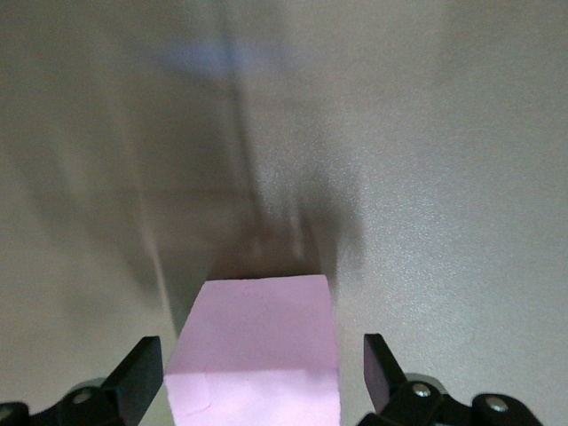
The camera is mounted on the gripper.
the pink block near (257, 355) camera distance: 128 millimeters.
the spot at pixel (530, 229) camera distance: 171 millimeters.
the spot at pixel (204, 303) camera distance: 162 millimeters.
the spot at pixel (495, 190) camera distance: 168 millimeters.
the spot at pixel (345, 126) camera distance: 162 millimeters.
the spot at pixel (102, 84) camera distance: 164 millimeters.
